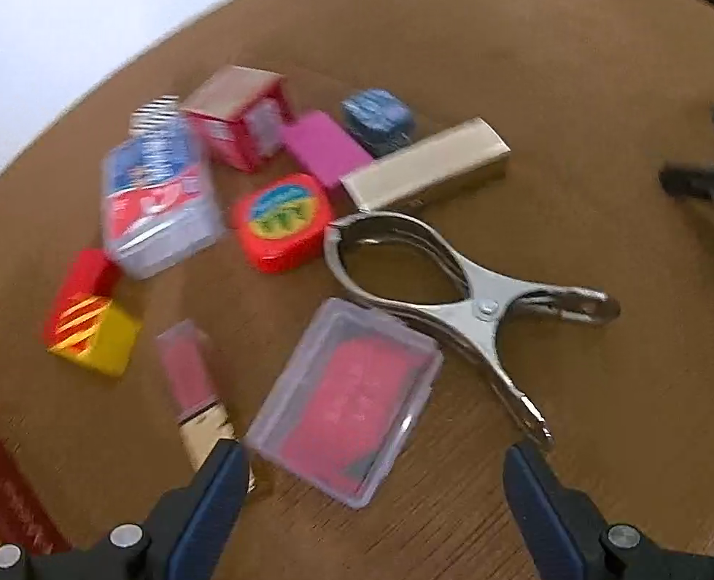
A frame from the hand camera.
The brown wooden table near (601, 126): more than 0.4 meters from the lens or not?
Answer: no
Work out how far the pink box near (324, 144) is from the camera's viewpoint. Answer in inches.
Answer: 8.9 inches
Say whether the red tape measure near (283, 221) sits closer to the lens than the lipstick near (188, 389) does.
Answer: no
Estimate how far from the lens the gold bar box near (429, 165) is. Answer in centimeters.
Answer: 20.2 centimeters
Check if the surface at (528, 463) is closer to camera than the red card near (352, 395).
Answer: yes
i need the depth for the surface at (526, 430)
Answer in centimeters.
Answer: 15.9 centimeters
